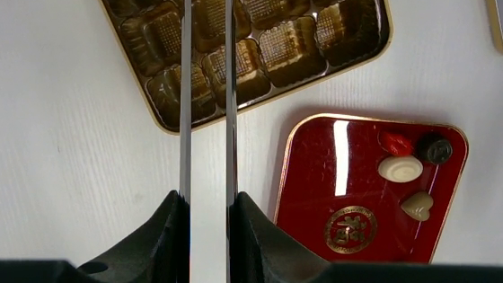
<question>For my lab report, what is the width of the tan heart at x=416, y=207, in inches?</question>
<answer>1.0 inches</answer>
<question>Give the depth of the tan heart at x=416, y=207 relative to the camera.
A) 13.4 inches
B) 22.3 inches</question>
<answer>A)</answer>
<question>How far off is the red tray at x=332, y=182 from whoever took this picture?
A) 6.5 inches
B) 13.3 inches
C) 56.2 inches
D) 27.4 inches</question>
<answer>B)</answer>
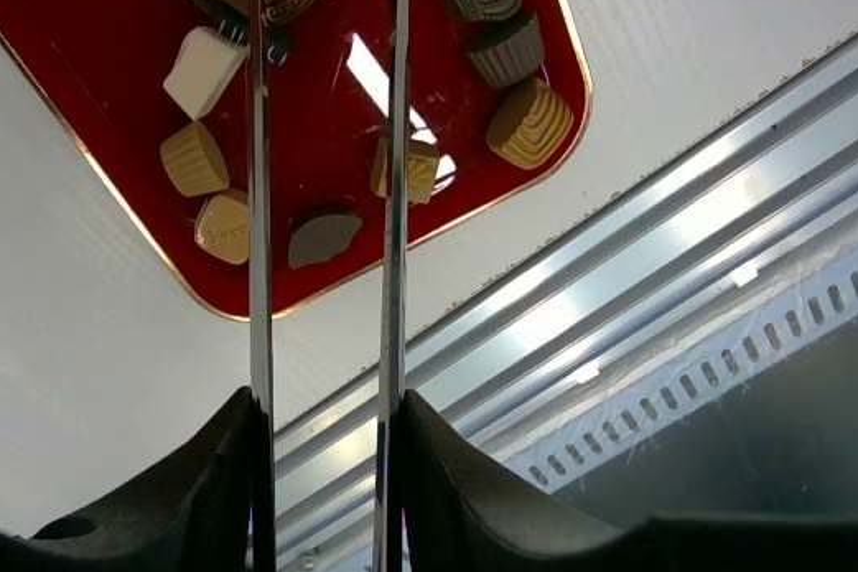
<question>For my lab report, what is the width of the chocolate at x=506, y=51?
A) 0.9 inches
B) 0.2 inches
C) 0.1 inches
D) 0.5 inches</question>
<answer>A)</answer>
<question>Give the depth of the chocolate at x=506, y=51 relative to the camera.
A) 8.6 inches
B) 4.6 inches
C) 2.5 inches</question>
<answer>A)</answer>
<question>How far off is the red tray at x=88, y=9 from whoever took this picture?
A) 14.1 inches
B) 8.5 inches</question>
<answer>B)</answer>
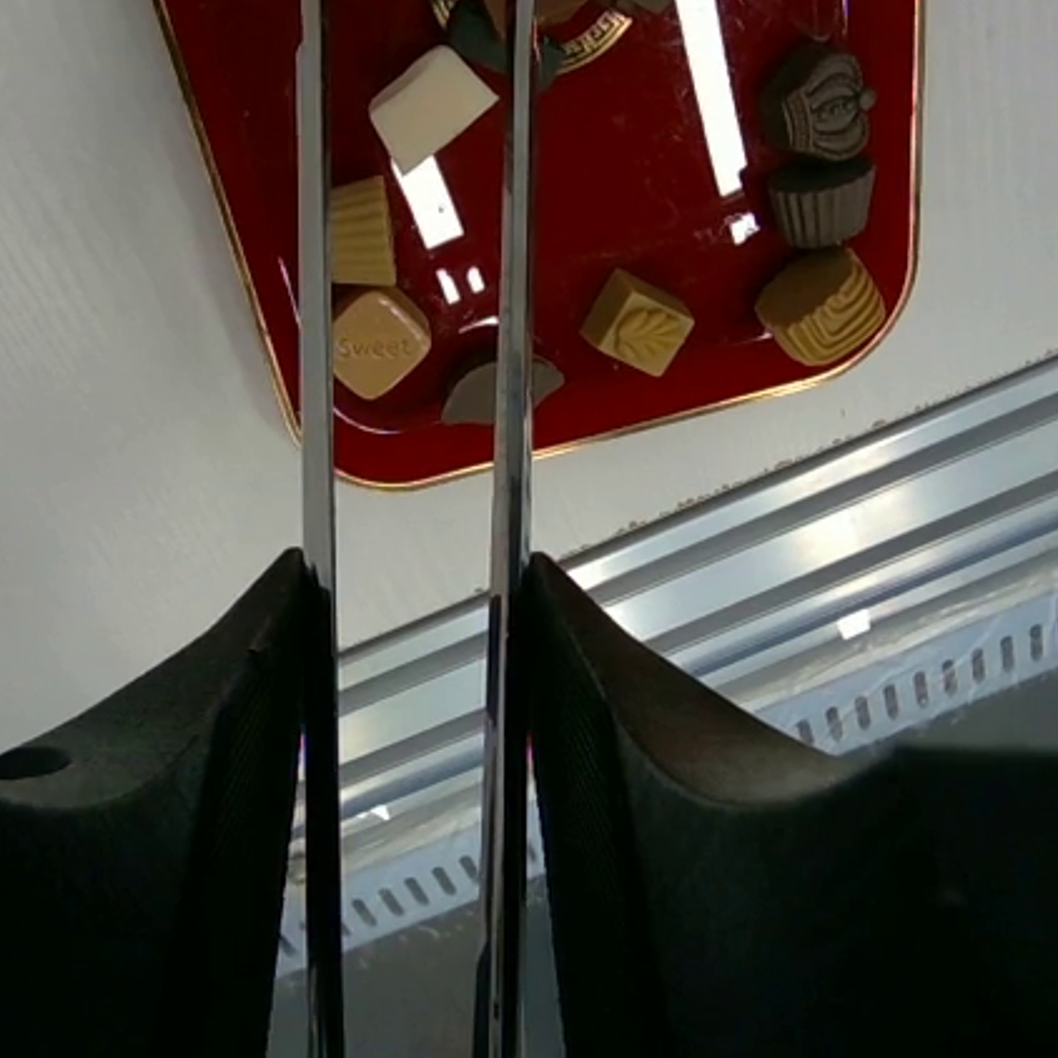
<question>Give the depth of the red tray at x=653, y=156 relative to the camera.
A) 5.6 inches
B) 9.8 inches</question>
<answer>B)</answer>
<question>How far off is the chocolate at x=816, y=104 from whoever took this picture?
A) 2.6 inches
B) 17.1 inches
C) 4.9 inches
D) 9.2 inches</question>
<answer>D)</answer>
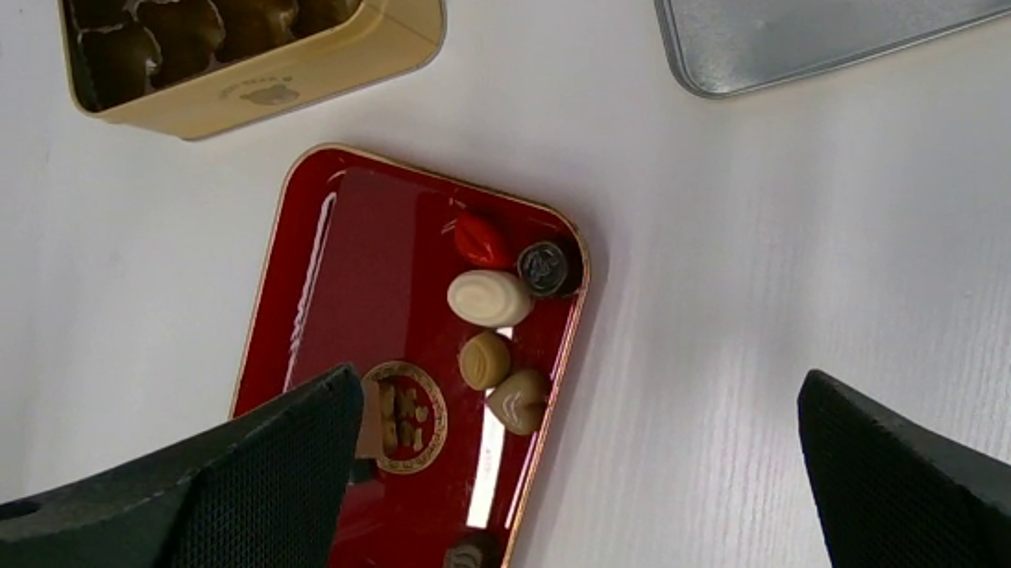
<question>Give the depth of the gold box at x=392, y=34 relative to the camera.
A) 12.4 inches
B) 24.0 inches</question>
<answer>A)</answer>
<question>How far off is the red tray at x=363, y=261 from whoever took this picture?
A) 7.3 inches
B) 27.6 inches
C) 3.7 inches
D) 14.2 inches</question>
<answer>D)</answer>
